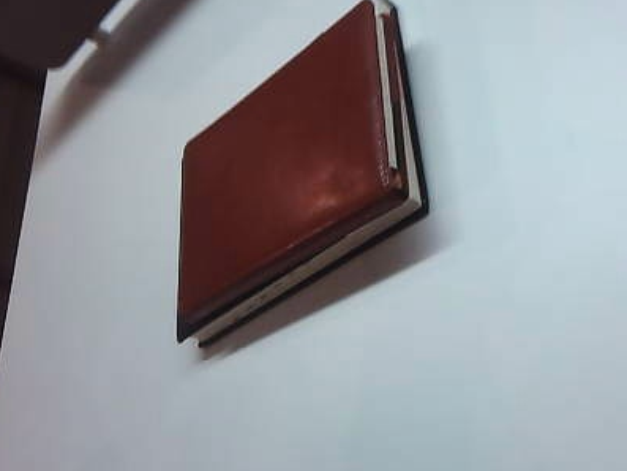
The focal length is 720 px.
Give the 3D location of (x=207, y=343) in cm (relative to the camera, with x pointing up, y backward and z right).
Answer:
(-8.5, -58.1, -8.2)

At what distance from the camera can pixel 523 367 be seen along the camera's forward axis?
1.135ft

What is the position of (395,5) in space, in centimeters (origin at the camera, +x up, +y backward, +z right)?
(16.5, -50.9, 5.9)

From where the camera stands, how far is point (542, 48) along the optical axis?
0.391 meters

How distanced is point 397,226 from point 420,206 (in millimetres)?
27

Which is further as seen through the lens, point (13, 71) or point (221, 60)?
point (13, 71)

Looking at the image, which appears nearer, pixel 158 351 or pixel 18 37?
pixel 158 351

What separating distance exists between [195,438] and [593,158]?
1.193ft

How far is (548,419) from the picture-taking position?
1.075ft

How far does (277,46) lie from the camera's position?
2.068 feet

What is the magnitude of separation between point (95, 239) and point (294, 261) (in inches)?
16.75

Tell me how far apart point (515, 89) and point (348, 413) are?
21.5cm

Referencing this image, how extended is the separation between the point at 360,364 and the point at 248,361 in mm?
120

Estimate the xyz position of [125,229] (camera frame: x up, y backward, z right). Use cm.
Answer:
(0.6, -77.0, -19.2)

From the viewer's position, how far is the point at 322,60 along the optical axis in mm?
480

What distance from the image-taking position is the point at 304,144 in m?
0.471

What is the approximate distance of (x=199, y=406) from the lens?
1.849 feet

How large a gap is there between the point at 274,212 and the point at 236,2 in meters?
0.331

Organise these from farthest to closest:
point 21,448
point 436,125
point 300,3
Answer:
point 21,448 → point 300,3 → point 436,125

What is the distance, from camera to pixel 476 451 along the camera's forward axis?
35.5cm

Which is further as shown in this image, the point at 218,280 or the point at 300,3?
the point at 300,3

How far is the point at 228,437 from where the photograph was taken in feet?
1.722

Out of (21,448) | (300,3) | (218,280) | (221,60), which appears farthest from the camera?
(21,448)
